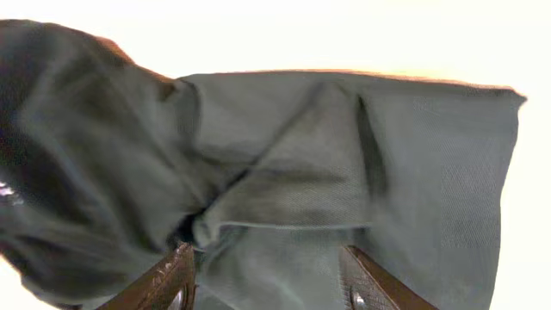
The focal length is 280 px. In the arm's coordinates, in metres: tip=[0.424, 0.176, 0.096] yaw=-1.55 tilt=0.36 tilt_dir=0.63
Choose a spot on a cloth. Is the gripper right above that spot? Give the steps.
Cloth: pixel (270, 166)
Going straight down, the gripper lands at: (297, 200)
Offset right in the picture ≈ -0.019 m
Offset up in the picture ≈ 0.017 m
Picture right, in the arm's axes = (cos(yaw), sin(yaw)) = (cos(-1.55), sin(-1.55)) = (0.021, -1.000)
Picture up, in the arm's axes = (-sin(yaw), cos(yaw)) = (1.000, 0.021)
Move = offset right · picture right + offset up · picture up = -0.019 · (0.021, -1.000) + 0.017 · (1.000, 0.021) = (0.017, 0.019) m
Goal = tip + move = (0.424, 0.176) + (0.017, 0.019) = (0.441, 0.195) m
Distance to move = √(0.017² + 0.019²) = 0.025 m
Lined up (within 0.02 m)? 0.025 ≥ 0.02, so no
